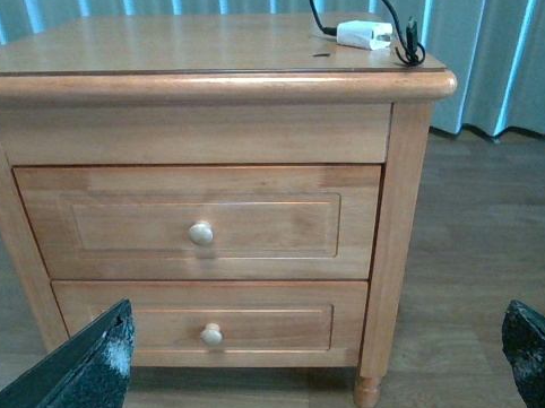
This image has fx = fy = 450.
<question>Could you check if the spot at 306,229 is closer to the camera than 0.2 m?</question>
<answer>nope</answer>
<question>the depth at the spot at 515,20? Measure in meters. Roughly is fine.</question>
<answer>The spot at 515,20 sits about 1.39 m away.</answer>
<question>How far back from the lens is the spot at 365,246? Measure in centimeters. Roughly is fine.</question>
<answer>Approximately 49 cm.</answer>
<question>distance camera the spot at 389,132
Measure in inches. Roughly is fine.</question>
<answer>It's 17 in away.</answer>
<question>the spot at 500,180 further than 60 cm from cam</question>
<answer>yep</answer>
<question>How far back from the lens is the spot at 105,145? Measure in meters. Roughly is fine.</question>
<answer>0.43 m or so.</answer>
